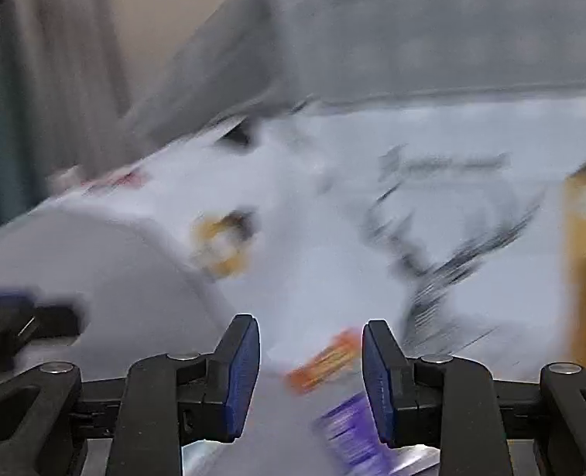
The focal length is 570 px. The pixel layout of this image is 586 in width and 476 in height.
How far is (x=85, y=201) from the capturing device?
19.44 inches

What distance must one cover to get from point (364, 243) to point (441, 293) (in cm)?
10.4

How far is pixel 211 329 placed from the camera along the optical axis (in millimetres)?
472

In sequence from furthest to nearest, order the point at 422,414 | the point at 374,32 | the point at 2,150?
the point at 2,150, the point at 374,32, the point at 422,414

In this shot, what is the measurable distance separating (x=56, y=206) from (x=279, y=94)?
298 millimetres

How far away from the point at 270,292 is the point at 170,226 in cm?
12.0

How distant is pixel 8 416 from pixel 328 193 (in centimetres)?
57.1

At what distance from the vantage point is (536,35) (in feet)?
1.746

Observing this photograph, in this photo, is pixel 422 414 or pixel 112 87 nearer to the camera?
pixel 422 414

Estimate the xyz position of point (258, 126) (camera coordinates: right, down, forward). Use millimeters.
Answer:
(-40, -128, 661)

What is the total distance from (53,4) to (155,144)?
0.343 meters

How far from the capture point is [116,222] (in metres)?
0.462

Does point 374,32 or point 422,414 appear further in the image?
point 374,32

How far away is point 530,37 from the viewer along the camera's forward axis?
21.11 inches

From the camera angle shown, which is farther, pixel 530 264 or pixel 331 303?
pixel 331 303

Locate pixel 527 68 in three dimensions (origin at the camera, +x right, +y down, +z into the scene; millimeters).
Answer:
(240, -171, 542)

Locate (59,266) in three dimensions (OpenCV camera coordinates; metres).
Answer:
(-0.170, 0.023, 0.400)

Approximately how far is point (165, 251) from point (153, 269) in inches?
0.89

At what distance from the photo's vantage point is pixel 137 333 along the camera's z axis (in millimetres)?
411

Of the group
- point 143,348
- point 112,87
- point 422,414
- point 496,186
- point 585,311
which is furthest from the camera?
point 112,87

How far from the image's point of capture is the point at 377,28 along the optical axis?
2.017 feet

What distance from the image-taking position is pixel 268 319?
534 millimetres

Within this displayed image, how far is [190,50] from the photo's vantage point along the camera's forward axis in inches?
29.59
